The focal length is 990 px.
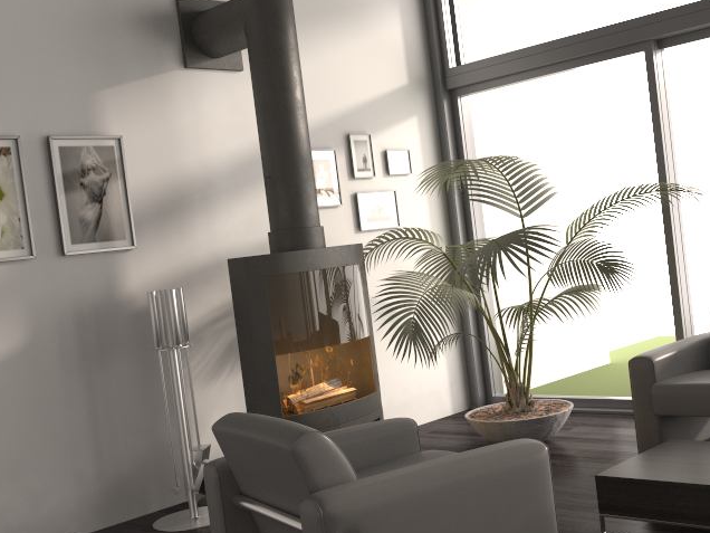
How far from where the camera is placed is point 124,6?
17.2ft

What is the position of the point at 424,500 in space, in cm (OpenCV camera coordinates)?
(20, 68, 287)

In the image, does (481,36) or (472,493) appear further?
(481,36)

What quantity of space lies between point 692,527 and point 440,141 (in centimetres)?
374

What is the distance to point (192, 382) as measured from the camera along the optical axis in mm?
5353

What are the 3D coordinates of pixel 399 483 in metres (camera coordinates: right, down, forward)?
(0.13, 0.63, 2.86)

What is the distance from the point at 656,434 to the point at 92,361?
9.09 ft

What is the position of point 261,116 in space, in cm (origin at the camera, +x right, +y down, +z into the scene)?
(-47, -77, 512)

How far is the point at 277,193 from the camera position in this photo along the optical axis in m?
5.11

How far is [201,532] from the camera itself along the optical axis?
462 cm

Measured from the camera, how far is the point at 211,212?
5.51 meters

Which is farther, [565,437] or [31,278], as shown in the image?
[565,437]

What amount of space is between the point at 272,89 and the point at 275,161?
0.36 m

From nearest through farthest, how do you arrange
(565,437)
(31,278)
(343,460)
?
(343,460)
(31,278)
(565,437)

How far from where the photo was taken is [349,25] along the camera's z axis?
20.8ft

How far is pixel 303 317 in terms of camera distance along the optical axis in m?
4.98

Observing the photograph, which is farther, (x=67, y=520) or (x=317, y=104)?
(x=317, y=104)

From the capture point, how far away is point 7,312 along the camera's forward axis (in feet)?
15.4

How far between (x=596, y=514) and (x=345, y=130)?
10.2ft

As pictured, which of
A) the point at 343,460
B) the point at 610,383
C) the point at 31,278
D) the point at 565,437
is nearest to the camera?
the point at 343,460

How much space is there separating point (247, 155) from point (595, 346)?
3.71 meters

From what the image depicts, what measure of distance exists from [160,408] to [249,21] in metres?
2.04

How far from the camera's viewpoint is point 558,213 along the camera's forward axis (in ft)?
25.6
